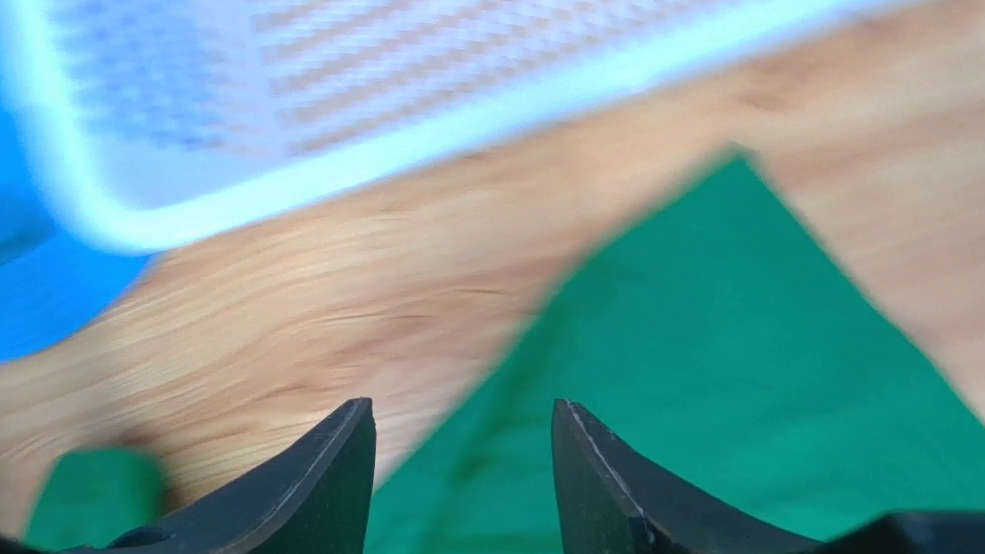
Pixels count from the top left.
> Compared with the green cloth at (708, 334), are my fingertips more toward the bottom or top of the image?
bottom
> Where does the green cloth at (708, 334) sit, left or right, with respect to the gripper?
right
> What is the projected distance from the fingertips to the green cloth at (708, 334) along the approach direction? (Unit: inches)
3.6 inches
